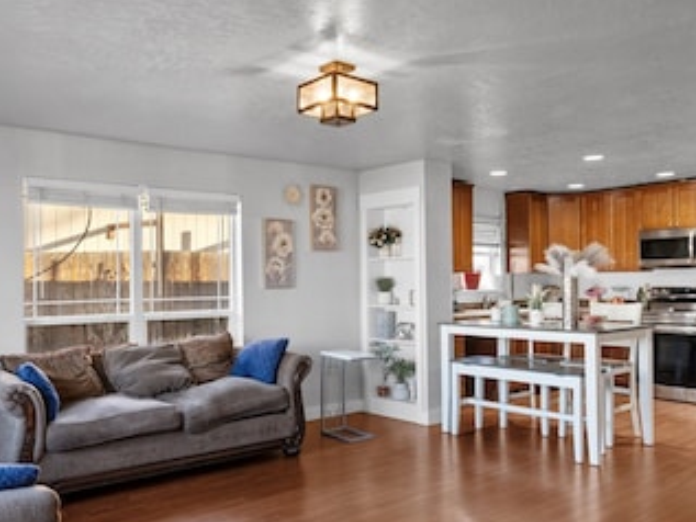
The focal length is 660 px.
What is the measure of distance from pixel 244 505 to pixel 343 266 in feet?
10.1

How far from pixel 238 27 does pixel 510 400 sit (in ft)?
16.7

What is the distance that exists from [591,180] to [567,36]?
4.69 meters

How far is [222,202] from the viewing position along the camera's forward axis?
5.64m

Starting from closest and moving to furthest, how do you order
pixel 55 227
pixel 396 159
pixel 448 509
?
1. pixel 448 509
2. pixel 55 227
3. pixel 396 159

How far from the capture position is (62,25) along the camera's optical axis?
9.08ft

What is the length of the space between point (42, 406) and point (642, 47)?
372 cm

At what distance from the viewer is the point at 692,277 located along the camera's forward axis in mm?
7531

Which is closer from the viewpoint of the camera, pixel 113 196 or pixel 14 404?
pixel 14 404

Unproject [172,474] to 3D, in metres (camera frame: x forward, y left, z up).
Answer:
(4.36, 1.20, -1.45)

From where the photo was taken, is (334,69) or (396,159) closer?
(334,69)

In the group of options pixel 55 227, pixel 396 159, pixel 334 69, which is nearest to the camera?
pixel 334 69

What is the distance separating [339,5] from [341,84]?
0.47 m

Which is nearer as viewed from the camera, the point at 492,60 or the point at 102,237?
the point at 492,60

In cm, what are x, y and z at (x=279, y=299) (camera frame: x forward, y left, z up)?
(593, 63, -35)

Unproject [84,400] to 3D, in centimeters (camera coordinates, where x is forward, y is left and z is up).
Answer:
(440, 181, -96)

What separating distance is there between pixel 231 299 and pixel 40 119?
2.14 meters

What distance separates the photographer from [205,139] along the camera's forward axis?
5013 millimetres

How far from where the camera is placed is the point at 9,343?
176 inches

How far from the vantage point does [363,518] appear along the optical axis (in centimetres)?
352

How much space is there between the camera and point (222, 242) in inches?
223

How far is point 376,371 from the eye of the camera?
6510mm

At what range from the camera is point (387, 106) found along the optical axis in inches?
165
